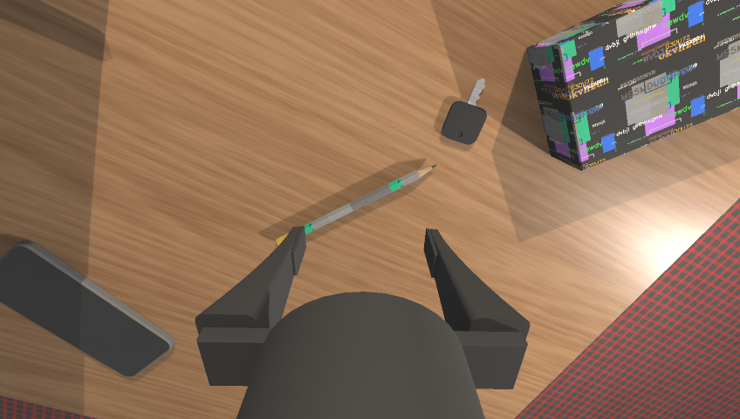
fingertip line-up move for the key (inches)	right by 2.9, up by 2.0
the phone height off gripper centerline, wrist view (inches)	down by 4.6
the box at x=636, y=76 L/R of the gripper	right
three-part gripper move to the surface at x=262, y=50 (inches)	left by 2.7, up by 3.7, forward by 3.3
